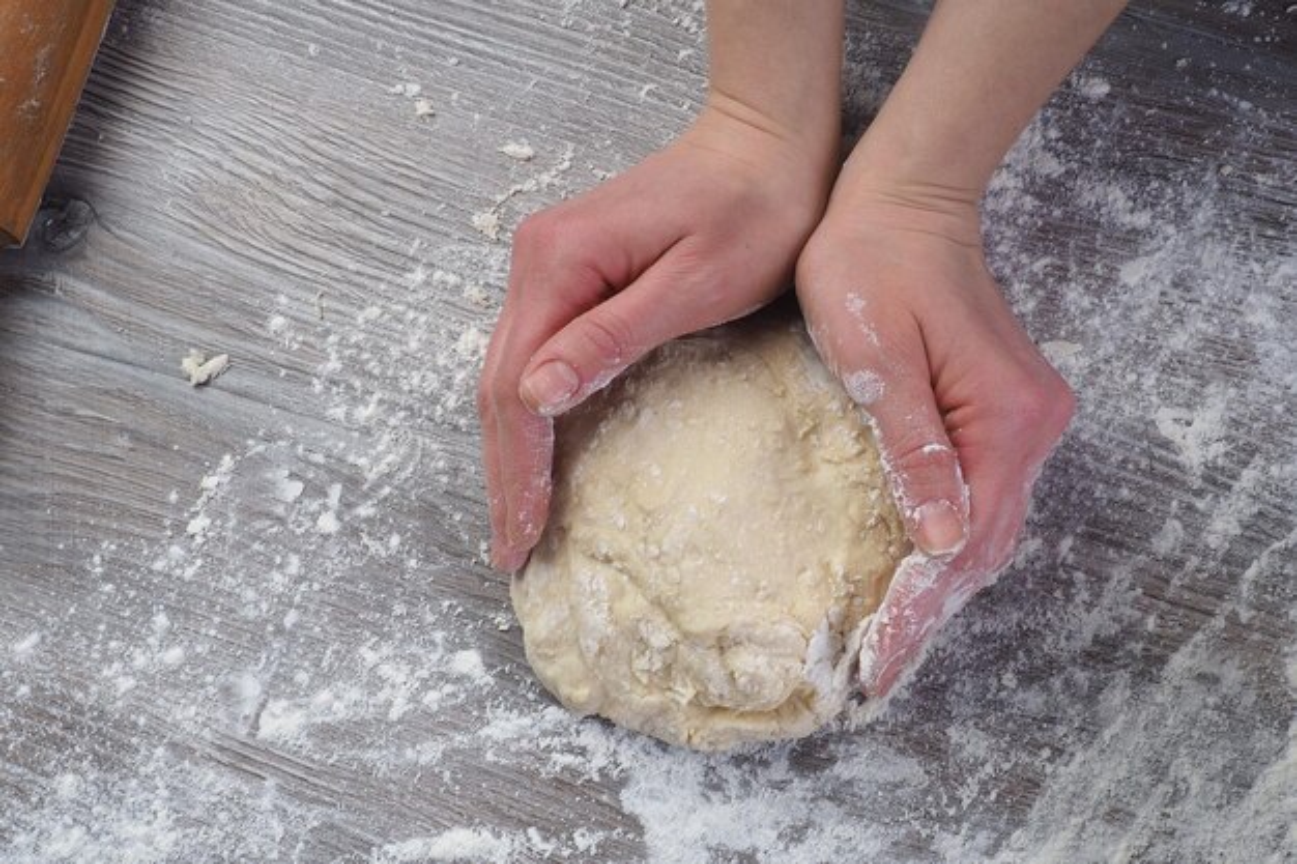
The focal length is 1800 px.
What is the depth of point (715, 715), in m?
0.67
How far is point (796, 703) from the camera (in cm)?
66.9
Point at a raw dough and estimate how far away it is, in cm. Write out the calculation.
Location: (711, 545)
Endpoints: (649, 732), (786, 318)
Apparent span = sqrt((786 - 649)**2 + (732 - 318)**2) = 436 px
Actual span ~ 16.0 cm
Depth = focal length * actual span / apparent span = 1800 * 16.0 / 436 = 66.1 cm
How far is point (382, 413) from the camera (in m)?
0.74
